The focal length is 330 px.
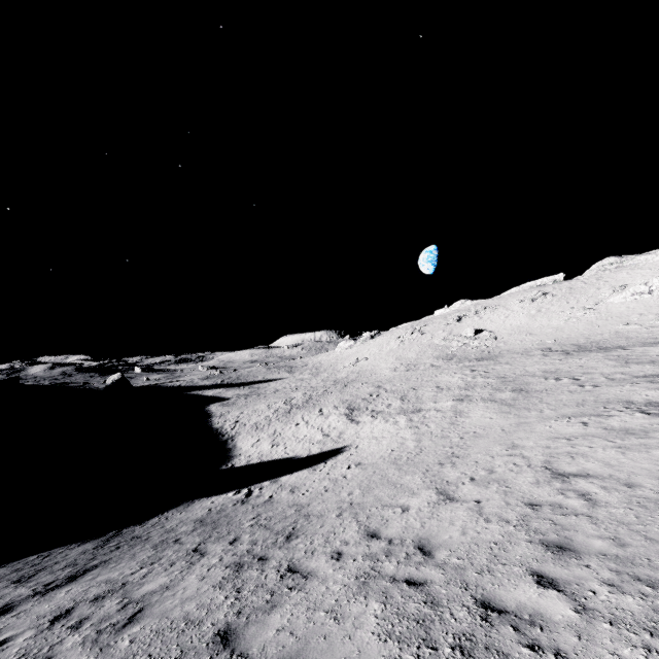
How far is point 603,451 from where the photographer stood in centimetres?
1013

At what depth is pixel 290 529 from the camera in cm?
1009

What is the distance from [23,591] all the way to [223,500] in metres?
8.09

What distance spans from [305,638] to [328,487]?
985 centimetres

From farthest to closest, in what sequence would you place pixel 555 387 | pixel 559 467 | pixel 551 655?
pixel 555 387 → pixel 559 467 → pixel 551 655

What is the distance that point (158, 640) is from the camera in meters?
5.37

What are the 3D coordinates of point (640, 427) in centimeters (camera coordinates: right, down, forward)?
(1092, 345, 1155)

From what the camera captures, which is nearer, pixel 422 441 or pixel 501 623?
pixel 501 623

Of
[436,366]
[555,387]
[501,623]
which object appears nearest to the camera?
[501,623]

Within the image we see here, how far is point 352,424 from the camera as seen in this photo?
2683 centimetres

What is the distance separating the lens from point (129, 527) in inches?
547

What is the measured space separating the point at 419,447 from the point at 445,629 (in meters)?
13.3

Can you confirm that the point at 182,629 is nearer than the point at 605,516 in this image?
Yes

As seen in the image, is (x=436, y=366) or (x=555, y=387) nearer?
(x=555, y=387)

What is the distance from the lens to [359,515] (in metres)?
10.1

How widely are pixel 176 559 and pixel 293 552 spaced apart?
11.9ft

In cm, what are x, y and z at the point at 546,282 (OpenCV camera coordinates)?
(4428, -957, 6731)

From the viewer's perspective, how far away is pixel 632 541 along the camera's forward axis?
219 inches

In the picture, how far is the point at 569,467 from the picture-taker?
9570 mm

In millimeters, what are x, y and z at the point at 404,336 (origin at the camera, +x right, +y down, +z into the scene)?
(14854, 1332, 65562)

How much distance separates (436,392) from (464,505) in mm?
20778

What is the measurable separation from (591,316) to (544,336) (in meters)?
6.52

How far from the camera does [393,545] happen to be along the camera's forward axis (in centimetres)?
740
